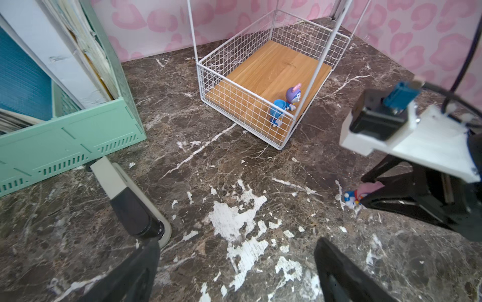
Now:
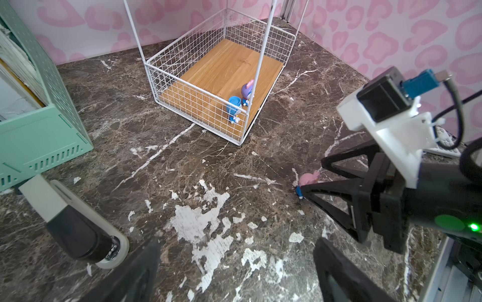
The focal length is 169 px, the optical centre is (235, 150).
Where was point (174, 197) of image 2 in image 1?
[213, 193]
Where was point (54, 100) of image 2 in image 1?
[122, 94]
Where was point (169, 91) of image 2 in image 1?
[215, 90]
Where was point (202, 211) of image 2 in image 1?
[239, 211]
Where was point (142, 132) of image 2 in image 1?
[188, 127]
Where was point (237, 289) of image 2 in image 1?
[269, 296]
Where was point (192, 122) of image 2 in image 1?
[233, 122]
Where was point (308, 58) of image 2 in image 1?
[360, 62]
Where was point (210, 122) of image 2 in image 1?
[252, 123]
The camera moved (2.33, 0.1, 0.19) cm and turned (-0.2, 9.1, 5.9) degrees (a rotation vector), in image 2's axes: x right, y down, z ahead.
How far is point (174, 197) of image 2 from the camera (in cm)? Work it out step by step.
Match in image 1: (213, 193)
Lens distortion: small
With the camera's turn undone = (213, 193) rotated by (0.2, -9.1, -5.9) degrees = (190, 197)
Parallax in x = 190 - 174 = 16 px
Pixels from centre = 190 - 235 = -45 px
Depth = (focal length × move right - pixels from centre × move ahead) / parallax = (169 × 2.33 - (-45) × 0.19) / 16 = (393.77 - (-8.55)) / 16 = 402.32 / 16 = 25.1 cm
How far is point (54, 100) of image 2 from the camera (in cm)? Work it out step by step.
Match in image 1: (122, 94)
Lens distortion: small
With the camera's turn undone = (122, 94) rotated by (0.2, -9.1, -5.9) degrees = (72, 101)
Parallax in x = 72 - 54 = 18 px
Pixels from centre = 72 - 235 = -163 px
Depth = (focal length × move right - pixels from centre × move ahead) / parallax = (169 × 2.33 - (-163) × 0.19) / 18 = (393.77 - (-30.97)) / 18 = 424.74 / 18 = 23.6 cm
